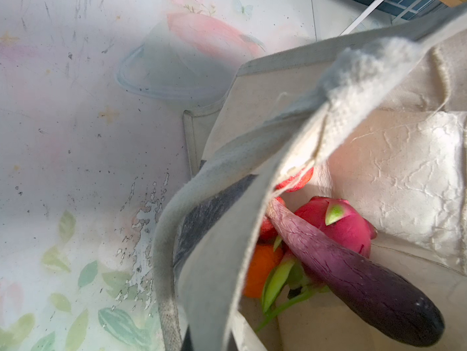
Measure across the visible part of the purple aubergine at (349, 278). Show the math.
Real size ≈ 3.5 cm
Opposite edges: (338, 296), (363, 256)
Size in the image = √((363 - 338)² + (296 - 256)²) = 47 px
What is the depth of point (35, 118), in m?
0.257
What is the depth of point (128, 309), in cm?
24.9
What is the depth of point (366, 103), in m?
0.061
